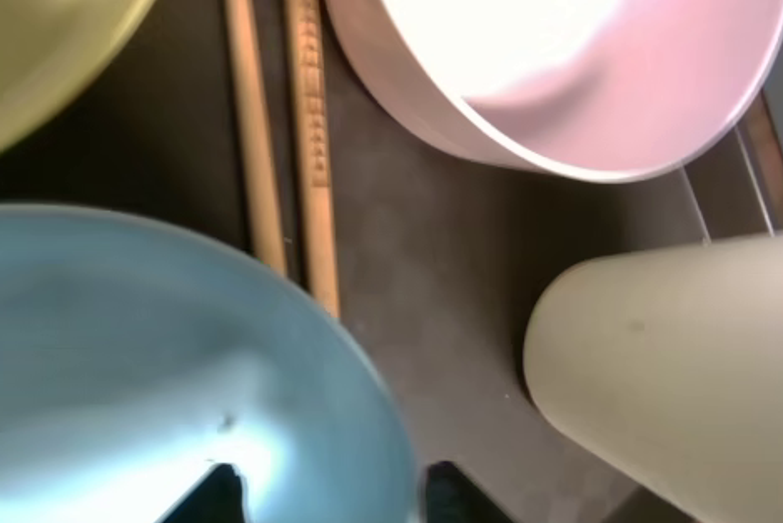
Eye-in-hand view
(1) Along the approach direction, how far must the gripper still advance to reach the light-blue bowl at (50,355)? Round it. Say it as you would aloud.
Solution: Three centimetres
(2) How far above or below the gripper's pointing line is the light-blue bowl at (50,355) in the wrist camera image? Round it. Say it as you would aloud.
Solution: Up one centimetre
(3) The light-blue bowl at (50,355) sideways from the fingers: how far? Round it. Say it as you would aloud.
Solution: Left six centimetres
